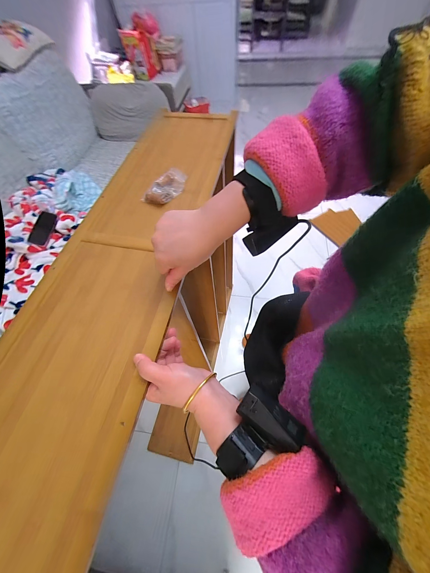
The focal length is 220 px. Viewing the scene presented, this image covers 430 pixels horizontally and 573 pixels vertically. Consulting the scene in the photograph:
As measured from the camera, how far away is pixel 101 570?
692 mm

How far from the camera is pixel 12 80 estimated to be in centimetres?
108.4

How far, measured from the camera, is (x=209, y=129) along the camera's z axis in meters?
0.572

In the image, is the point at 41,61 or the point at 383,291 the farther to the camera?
the point at 41,61

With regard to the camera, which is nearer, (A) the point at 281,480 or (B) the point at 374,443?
(B) the point at 374,443

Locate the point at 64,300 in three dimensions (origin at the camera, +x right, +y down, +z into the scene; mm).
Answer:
(-236, 21, 340)

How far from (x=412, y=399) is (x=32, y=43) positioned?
2.039 m

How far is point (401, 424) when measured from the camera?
144 millimetres

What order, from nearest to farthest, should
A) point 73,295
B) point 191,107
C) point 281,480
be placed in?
point 281,480
point 73,295
point 191,107

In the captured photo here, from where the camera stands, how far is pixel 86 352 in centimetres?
29.8

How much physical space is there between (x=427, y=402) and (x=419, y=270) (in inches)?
3.72

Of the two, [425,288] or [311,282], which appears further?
[311,282]

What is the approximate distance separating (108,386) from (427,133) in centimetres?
40.6

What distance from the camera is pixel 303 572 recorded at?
0.158 meters

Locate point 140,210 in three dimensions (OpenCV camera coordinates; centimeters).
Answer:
(-14.6, -15.1, 42.9)

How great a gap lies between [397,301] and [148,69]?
9.430ft

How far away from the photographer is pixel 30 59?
114.3cm

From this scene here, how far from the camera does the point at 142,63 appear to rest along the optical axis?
1.966 metres

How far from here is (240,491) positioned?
0.642 feet

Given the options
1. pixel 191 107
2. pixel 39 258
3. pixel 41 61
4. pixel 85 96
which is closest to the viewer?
pixel 39 258

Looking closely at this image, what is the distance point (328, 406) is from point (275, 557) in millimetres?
122

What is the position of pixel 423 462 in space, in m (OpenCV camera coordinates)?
(0.123, 0.104, 0.129)

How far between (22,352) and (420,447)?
1.419 ft
